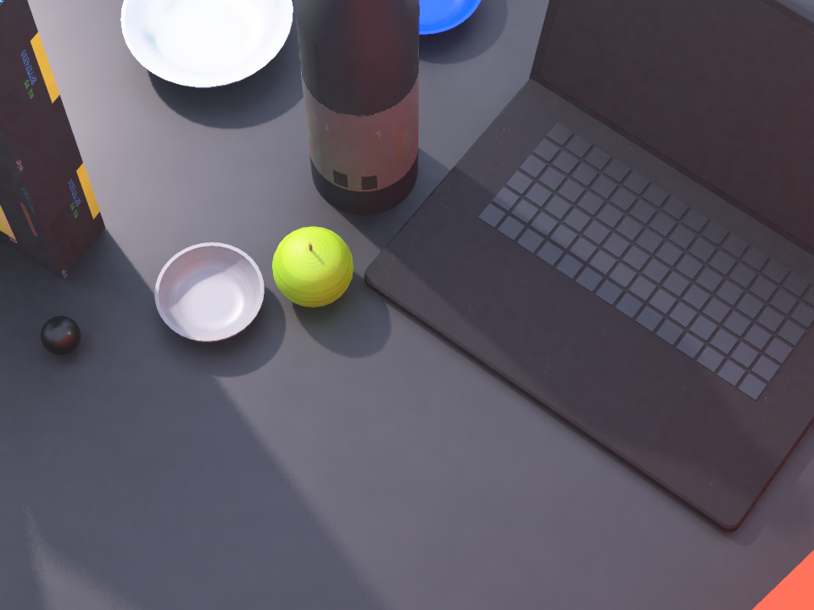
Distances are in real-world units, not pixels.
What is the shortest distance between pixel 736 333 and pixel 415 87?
1.041 feet

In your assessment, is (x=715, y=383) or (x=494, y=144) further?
(x=494, y=144)

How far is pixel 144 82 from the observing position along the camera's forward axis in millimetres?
1456

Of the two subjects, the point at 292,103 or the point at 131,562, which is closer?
the point at 131,562

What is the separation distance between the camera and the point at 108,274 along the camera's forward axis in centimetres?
137.9

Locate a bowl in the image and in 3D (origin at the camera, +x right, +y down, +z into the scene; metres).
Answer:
(205, 37), at (-0.172, -0.228, 1.470)

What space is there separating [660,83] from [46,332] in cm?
51.6

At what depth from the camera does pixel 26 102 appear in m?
1.18

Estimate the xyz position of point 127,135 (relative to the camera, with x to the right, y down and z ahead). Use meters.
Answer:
(-0.233, -0.142, 1.434)

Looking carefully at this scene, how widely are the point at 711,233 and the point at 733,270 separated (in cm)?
3.7

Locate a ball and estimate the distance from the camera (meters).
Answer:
(60, 335), 1.324 meters

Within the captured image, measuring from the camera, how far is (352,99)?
124.1 centimetres

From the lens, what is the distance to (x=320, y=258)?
4.332 feet

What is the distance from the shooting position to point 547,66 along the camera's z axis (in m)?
1.42

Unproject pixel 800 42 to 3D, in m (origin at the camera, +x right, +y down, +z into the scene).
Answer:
(0.282, -0.188, 1.234)

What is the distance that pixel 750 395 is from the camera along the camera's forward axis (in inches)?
51.95

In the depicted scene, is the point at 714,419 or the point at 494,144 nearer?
the point at 714,419

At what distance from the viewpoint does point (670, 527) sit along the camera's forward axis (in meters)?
1.29

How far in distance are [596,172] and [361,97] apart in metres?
0.25
